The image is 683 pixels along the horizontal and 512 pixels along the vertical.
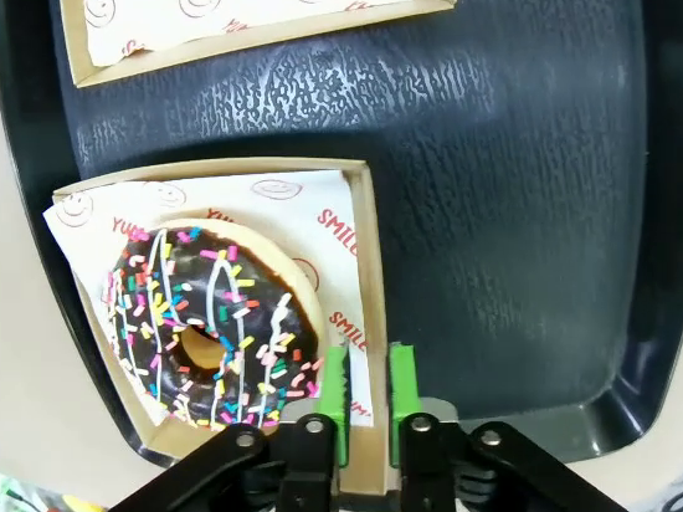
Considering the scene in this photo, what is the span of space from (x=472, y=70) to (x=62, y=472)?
16.50 inches

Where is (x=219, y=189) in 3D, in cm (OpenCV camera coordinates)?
(-4.1, -2.2, 14.6)

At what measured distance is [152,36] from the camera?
0.457ft

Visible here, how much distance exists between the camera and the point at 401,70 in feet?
0.50

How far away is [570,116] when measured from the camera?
15.0 centimetres

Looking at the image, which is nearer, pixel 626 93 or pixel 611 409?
pixel 626 93

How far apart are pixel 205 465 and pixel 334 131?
12.3 cm

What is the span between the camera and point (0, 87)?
14.6 centimetres

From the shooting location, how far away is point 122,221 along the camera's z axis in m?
0.16

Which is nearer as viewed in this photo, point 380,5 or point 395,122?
point 380,5

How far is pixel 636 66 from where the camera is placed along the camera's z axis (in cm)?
13.8

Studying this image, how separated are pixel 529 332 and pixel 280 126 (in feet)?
0.46

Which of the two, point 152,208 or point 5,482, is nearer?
point 152,208

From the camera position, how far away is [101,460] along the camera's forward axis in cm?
28.4

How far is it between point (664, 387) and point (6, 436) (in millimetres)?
487

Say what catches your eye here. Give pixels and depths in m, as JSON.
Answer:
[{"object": "tray", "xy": [520, 168], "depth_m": 0.161}]

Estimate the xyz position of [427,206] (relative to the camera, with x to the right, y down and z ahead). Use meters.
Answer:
(0.033, -0.019, 0.172)

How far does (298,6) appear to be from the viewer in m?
0.14
